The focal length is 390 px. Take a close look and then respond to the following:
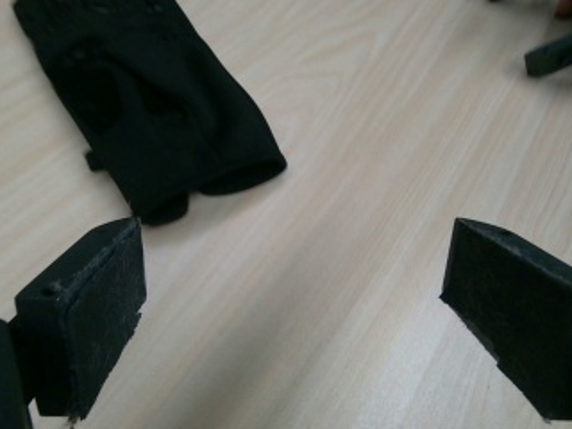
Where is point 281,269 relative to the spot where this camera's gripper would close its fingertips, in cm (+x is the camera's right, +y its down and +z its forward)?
(-0.5, 1.9, 7.4)

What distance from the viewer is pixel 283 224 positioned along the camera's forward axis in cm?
19.9

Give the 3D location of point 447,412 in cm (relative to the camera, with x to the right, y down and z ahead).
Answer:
(6.9, 8.5, 17.1)

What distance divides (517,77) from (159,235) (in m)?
0.28

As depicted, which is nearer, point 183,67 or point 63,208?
point 63,208

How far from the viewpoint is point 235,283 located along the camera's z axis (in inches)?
7.07

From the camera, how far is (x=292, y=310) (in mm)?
179

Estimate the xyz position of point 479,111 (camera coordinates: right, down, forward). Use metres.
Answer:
(0.130, -0.069, 0.268)

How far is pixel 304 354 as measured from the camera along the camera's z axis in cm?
17.1

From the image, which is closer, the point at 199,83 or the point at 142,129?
the point at 142,129

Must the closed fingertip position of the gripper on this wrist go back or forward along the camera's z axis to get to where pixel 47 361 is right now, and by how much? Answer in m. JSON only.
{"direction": "back", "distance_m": 0.055}

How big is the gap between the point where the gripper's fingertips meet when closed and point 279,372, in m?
0.08

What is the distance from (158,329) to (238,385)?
0.136 ft

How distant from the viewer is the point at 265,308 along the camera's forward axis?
6.97 inches

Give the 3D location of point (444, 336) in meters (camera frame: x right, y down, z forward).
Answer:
(0.074, 0.058, 0.187)

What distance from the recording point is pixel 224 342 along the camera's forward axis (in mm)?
167

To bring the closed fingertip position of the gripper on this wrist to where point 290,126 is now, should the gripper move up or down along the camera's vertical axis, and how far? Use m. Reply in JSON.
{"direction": "up", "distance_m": 0.060}

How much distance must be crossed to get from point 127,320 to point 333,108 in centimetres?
19.9

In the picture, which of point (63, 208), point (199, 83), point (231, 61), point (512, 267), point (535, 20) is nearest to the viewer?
point (512, 267)

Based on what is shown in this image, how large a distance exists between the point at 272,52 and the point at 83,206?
159 mm

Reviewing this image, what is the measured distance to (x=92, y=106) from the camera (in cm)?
19.0

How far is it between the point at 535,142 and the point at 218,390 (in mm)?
248

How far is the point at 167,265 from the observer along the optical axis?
177 millimetres

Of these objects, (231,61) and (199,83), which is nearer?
(199,83)

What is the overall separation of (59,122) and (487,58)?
29.9cm

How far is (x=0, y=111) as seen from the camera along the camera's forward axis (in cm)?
20.0

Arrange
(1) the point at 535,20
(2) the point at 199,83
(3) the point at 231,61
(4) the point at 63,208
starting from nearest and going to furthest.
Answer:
(4) the point at 63,208
(2) the point at 199,83
(3) the point at 231,61
(1) the point at 535,20
